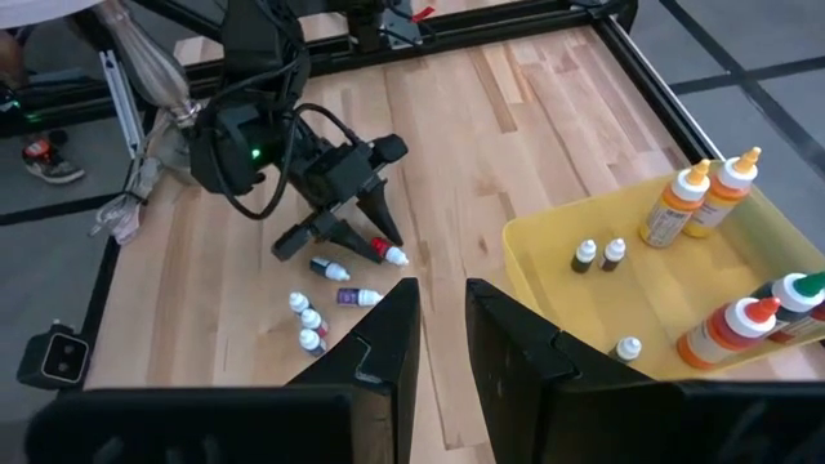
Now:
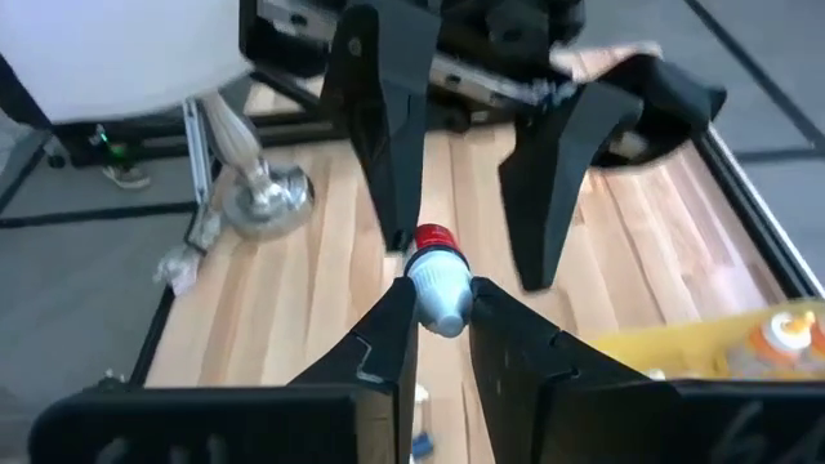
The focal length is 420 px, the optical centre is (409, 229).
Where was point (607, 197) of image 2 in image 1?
[534, 101]
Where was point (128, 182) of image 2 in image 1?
[58, 177]
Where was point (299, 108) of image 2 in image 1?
[223, 53]
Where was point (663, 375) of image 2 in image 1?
[594, 247]
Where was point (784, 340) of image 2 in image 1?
[688, 189]
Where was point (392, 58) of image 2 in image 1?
out of view
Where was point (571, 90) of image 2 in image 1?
moved
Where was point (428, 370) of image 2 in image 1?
[381, 276]
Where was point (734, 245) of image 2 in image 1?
[651, 133]
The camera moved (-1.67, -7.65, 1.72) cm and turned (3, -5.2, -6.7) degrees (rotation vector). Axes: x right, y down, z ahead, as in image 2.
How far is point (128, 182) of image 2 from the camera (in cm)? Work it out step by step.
Match in image 1: (58, 177)
Lens distortion: small
Without the rotation = (58, 177) rotated by (-3, 5.2, 6.7) degrees = (127, 166)
Parallax in y = 166 - 182 = -16 px
Pixels from centre = 166 - 229 = -63 px
Depth = (focal length * move down - pixels from centre * move ahead) / parallax = (420 * (-7.65) - (-63) * 1.72) / (-16) = (-3213 - (-108.36)) / (-16) = -3104.64 / (-16) = 194.0 cm
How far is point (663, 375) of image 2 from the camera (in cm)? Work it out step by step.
Match in image 1: (594, 247)
Lens distortion: small
Without the rotation = (594, 247) rotated by (-3, 5.2, 6.7) degrees = (638, 295)
Parallax in y = 295 - 375 = -80 px
Pixels from centre = 295 - 229 = 66 px
Depth = (focal length * move down - pixels from centre * move ahead) / parallax = (420 * (-7.65) - 66 * 1.72) / (-80) = (-3213 - 113.52) / (-80) = -3326.52 / (-80) = 41.6 cm
